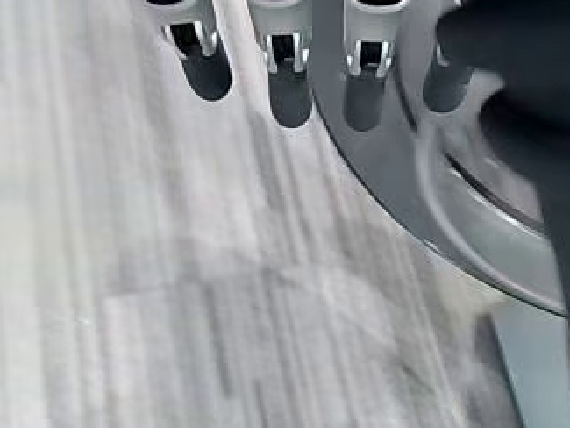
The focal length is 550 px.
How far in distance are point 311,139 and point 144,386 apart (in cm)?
34.4

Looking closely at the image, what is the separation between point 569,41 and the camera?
0.187 feet

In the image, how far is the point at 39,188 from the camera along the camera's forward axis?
599 mm

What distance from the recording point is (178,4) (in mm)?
134

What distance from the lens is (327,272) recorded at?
64.2 centimetres

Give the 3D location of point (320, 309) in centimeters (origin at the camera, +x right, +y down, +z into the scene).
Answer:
(4.1, 10.8, 62.5)

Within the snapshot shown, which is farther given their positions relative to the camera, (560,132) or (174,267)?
(174,267)

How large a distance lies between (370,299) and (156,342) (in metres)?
0.242

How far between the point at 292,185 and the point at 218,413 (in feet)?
0.878

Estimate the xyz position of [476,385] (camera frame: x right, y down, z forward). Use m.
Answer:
(0.227, 0.203, 0.638)

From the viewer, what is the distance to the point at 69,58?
0.655 m

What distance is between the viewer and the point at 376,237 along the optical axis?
67.3 centimetres

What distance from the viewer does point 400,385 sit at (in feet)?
2.026

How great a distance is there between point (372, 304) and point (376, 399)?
0.105m

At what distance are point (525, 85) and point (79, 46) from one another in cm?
68.0

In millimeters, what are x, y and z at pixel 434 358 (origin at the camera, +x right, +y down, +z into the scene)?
(177, 170, 637)

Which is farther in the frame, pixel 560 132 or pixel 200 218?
pixel 200 218

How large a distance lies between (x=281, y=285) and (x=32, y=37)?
40.0 cm

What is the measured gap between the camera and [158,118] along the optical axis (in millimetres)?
657

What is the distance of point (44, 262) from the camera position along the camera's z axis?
22.63 inches
